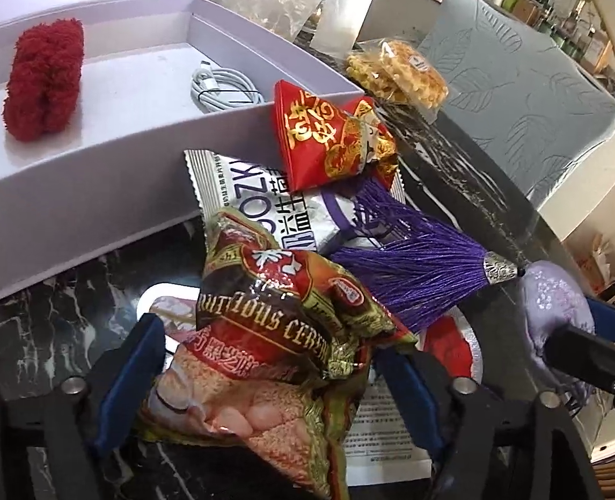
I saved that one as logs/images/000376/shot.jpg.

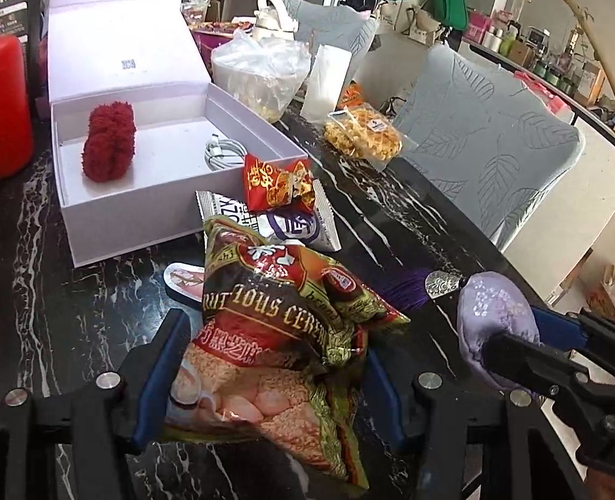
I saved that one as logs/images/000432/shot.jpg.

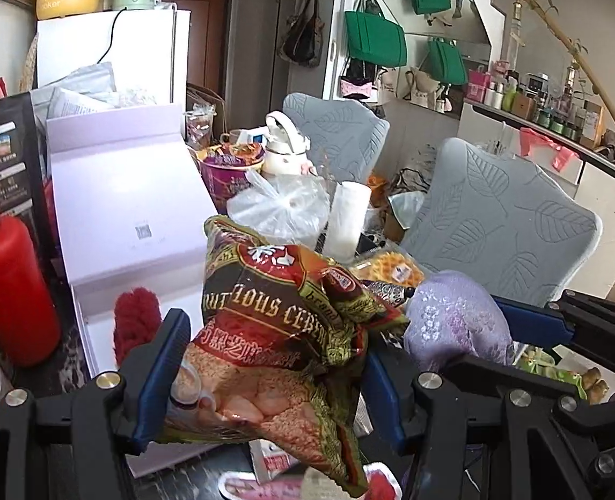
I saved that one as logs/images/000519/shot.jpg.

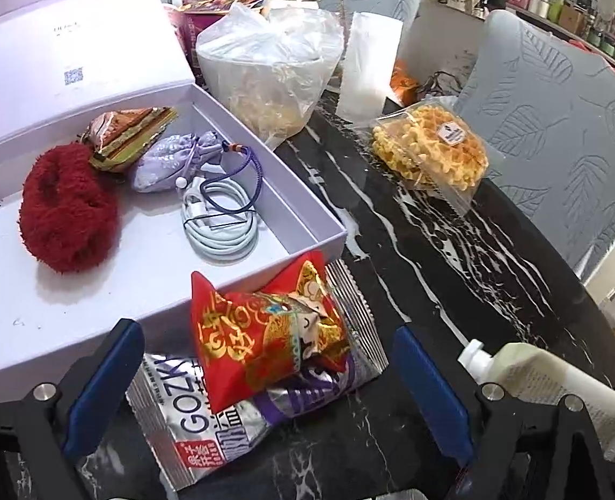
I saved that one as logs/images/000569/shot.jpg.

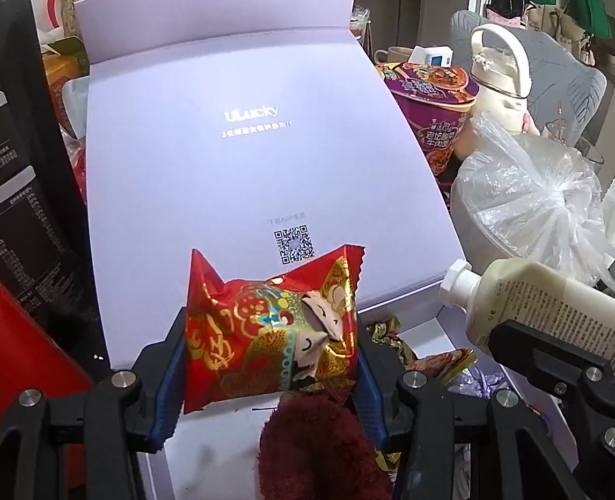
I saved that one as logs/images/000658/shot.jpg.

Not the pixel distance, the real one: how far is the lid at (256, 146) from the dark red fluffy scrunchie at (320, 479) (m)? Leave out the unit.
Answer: 0.183
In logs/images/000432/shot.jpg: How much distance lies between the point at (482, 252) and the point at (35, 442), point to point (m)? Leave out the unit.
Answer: 0.437
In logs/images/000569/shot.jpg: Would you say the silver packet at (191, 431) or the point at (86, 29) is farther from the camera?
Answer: point at (86, 29)
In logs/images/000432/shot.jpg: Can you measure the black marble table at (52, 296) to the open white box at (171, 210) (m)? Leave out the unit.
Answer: 0.116
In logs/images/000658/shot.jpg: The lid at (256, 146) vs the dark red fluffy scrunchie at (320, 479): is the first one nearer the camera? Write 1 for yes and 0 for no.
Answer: 0
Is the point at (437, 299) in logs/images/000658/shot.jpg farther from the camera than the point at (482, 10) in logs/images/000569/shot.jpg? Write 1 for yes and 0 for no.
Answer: 0
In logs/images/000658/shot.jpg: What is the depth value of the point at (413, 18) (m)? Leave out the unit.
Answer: 2.135
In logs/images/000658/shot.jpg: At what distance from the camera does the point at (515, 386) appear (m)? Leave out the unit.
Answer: 0.167
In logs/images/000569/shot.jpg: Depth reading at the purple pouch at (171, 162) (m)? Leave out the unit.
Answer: 0.213
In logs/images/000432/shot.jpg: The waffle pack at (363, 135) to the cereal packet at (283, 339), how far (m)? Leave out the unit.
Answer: 0.381
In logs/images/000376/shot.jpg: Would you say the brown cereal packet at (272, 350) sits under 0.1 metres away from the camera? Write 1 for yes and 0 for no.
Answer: 1
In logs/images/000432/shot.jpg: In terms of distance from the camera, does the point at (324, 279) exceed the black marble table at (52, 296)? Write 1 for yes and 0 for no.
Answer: 0
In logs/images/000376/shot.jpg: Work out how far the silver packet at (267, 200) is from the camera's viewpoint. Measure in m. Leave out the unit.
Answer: 0.130
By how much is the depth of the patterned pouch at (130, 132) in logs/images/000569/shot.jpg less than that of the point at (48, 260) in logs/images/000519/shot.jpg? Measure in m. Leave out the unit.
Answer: 0.146
